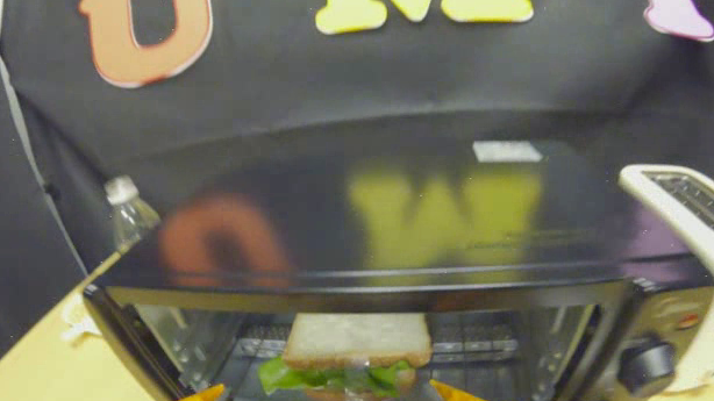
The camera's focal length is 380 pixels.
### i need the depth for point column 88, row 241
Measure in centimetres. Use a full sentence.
Point column 88, row 241 lies at roughly 65.8 cm from the camera.

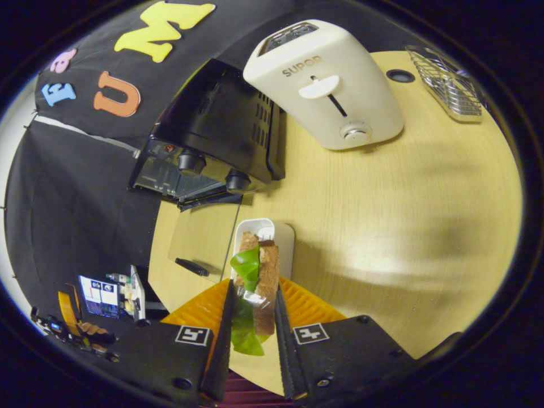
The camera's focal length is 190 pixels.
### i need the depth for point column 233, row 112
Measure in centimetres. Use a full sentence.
Point column 233, row 112 lies at roughly 22.4 cm from the camera.

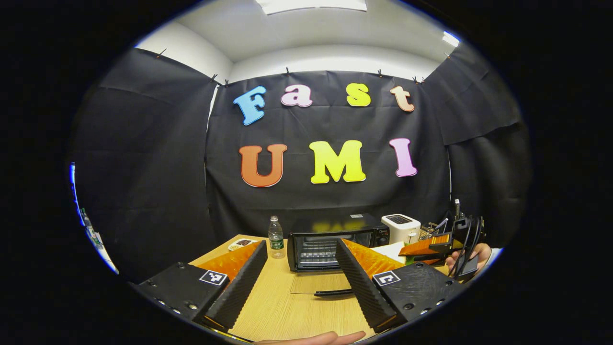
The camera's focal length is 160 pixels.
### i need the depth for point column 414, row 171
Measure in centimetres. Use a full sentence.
Point column 414, row 171 lies at roughly 83.6 cm from the camera.

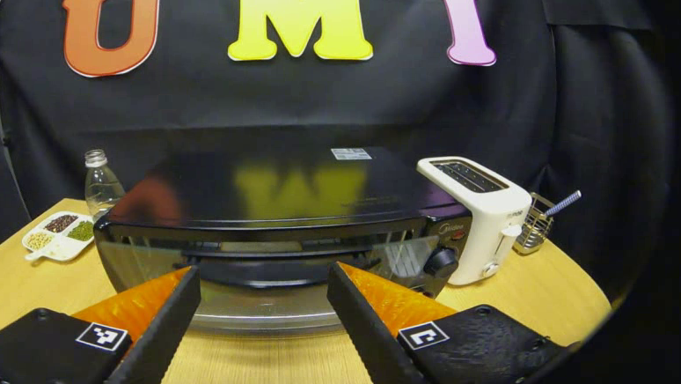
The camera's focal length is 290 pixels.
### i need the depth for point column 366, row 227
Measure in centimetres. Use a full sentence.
Point column 366, row 227 lies at roughly 20.5 cm from the camera.

